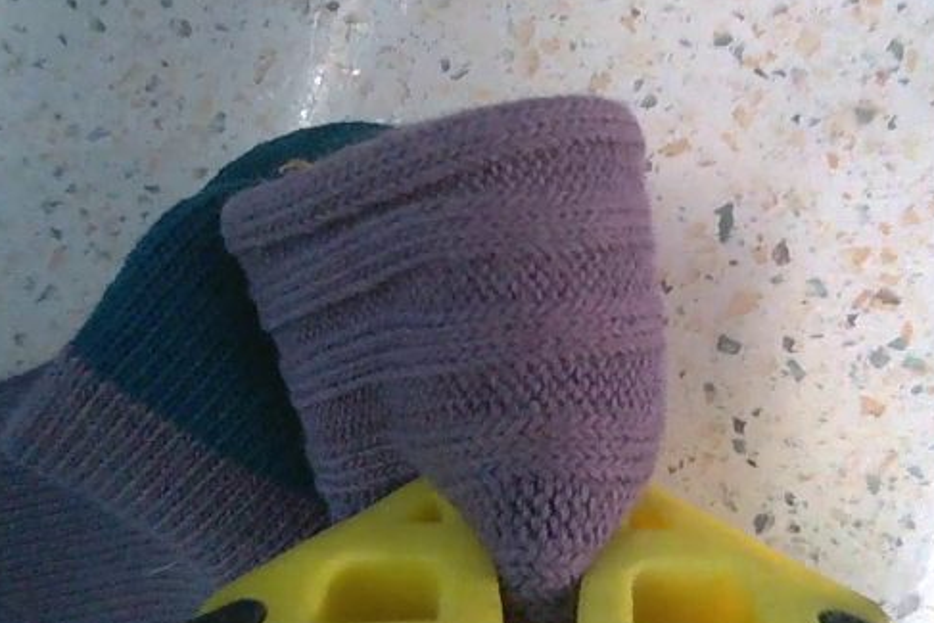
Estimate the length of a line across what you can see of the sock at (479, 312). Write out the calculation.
Real size ≈ 4.6 cm
Edge pixels: (410, 127), (579, 578)
Size in the image = √((579 − 410)² + (578 − 127)²) = 482 px
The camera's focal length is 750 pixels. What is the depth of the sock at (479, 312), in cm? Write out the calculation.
Depth = focal length × real size / size in the image = 750 × 4.6 / 482 = 7.2 cm
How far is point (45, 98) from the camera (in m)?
0.131
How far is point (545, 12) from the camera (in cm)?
11.7
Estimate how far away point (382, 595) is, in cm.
7.0
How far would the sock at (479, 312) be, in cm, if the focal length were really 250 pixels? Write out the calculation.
Depth = focal length × real size / size in the image = 250 × 4.6 / 482 = 2.4 cm
